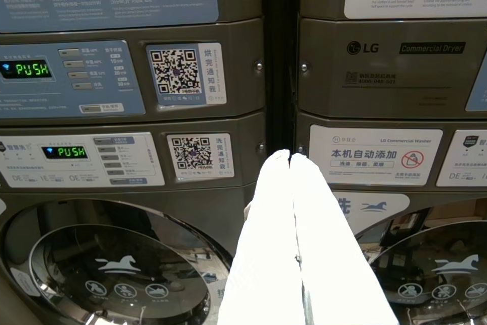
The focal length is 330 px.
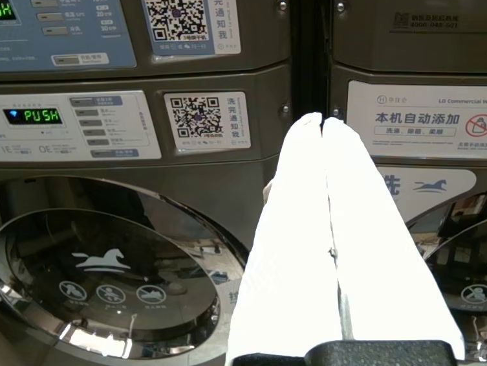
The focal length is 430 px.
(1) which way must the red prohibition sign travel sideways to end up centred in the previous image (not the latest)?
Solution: left
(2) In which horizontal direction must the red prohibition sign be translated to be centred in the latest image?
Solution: left
